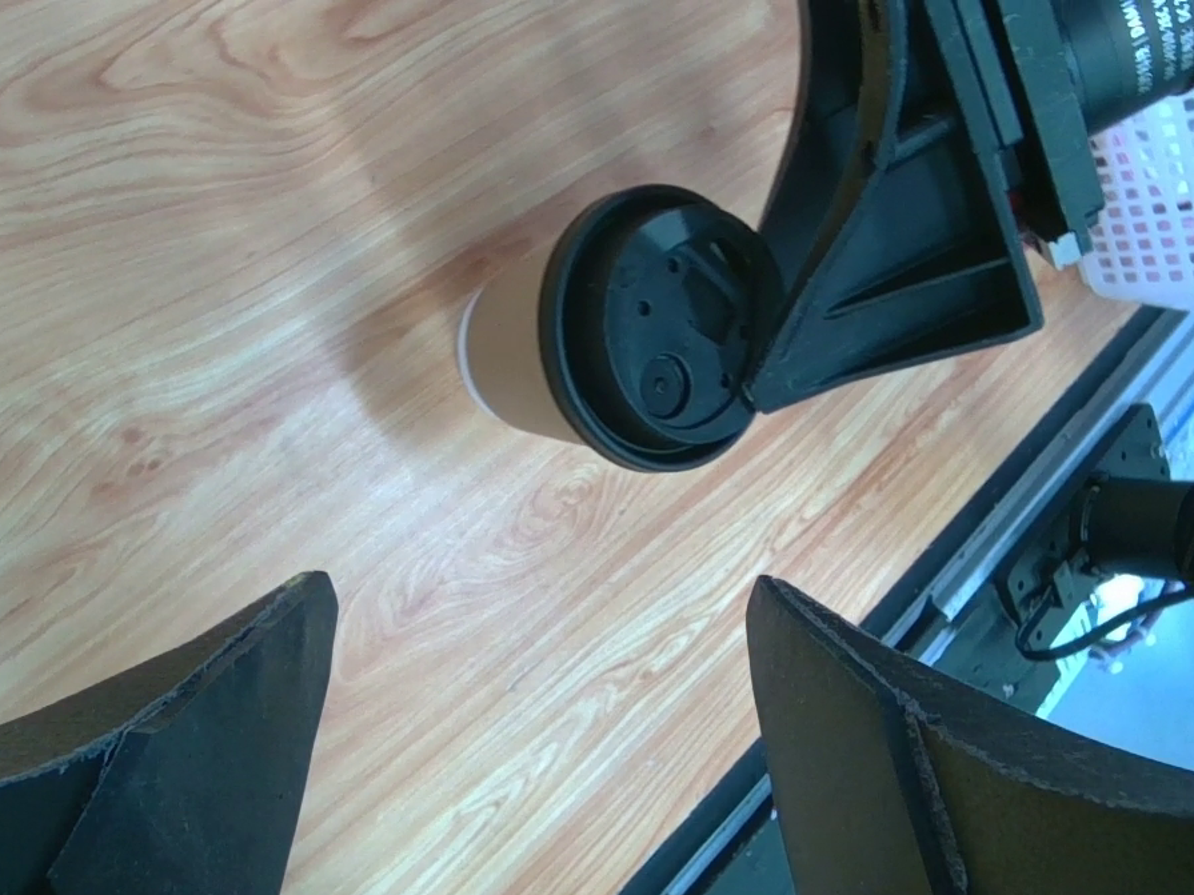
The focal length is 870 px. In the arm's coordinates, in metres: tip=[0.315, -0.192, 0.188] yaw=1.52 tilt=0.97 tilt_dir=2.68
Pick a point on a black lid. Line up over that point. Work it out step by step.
Black lid: pixel (659, 275)
Spot straight below the gripper: (287, 532)
Error right in the picture ~ 0.082 m
Error up in the picture ~ 0.080 m
Picture right, in the arm's axes = (cos(yaw), sin(yaw)) = (cos(1.52), sin(1.52)) = (0.051, 0.999)
Picture up, in the arm's axes = (-sin(yaw), cos(yaw)) = (-0.999, 0.051)
Move = error right * picture right + error up * picture up = 0.082 * (0.051, 0.999) + 0.080 * (-0.999, 0.051) = (-0.076, 0.086) m
New position = tip + move = (0.315, -0.192) + (-0.076, 0.086) = (0.239, -0.106) m
Length of the move = sqrt((-0.076)**2 + 0.086**2) = 0.115 m
Already lined up (within 0.02 m)? 0.115 >= 0.02, so no
